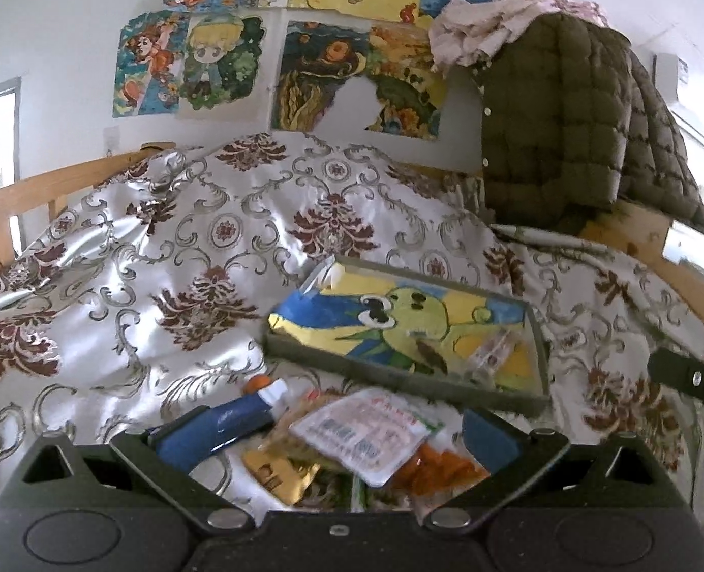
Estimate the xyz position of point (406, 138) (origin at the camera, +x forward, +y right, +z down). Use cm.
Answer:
(115.0, 17.7, -47.7)

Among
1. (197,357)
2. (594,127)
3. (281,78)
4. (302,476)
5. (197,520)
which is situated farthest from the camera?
(281,78)

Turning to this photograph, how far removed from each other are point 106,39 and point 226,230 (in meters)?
1.00

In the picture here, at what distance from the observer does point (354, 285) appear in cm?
62.8

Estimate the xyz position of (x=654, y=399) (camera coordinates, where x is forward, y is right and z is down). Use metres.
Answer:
(0.348, 0.383, 0.132)

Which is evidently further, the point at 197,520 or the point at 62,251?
the point at 62,251

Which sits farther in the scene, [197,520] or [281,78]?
[281,78]

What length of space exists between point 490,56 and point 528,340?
2.402 feet

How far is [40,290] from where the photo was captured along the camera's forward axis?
15.39 inches

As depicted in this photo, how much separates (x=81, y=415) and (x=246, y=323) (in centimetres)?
26.1

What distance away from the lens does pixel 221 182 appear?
28.82 inches

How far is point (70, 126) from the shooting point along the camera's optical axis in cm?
98.2

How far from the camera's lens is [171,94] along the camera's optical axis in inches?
39.66

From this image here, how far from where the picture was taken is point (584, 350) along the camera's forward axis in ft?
1.55

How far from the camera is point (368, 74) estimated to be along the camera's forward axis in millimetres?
1057

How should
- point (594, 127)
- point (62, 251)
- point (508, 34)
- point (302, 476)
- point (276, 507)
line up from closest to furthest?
point (276, 507)
point (302, 476)
point (62, 251)
point (594, 127)
point (508, 34)

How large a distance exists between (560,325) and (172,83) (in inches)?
48.75

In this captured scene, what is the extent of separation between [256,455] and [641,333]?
541 millimetres

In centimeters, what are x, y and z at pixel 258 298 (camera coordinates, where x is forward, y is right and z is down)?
(56.6, -14.1, 1.8)

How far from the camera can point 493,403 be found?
1.311 ft

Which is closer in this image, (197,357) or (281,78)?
(197,357)

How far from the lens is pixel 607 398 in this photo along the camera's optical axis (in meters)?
0.40

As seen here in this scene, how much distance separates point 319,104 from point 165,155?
507 mm
